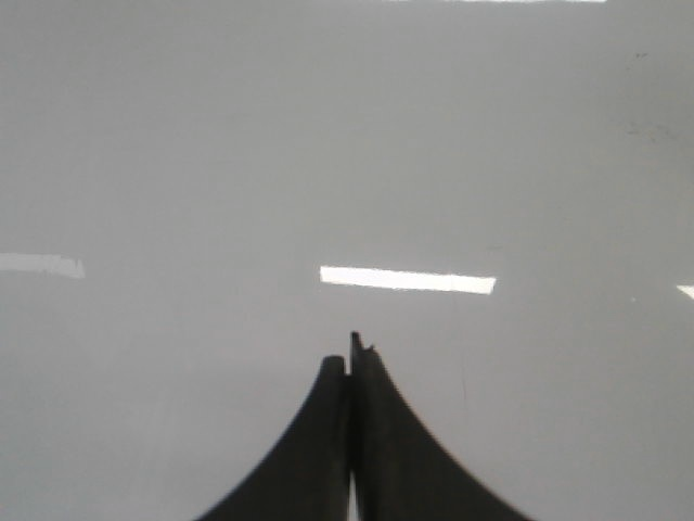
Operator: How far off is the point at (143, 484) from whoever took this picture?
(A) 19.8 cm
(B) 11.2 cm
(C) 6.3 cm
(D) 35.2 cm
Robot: D
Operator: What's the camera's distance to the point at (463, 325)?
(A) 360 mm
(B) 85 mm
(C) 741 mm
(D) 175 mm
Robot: A
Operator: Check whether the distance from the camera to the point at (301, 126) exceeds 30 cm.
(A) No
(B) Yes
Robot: B
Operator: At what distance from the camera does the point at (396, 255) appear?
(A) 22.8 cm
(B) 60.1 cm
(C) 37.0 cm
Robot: C
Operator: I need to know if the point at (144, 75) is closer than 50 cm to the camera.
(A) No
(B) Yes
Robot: B
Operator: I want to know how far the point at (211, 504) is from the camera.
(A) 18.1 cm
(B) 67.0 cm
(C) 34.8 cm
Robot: C
